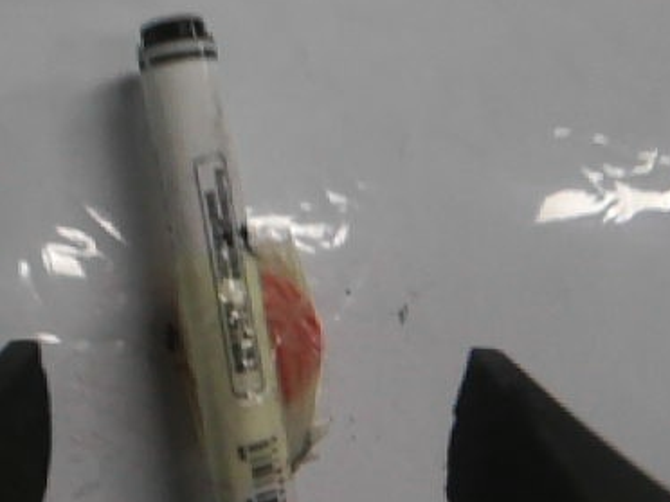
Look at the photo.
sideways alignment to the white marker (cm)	0.7 to the left
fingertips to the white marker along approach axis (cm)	5.1
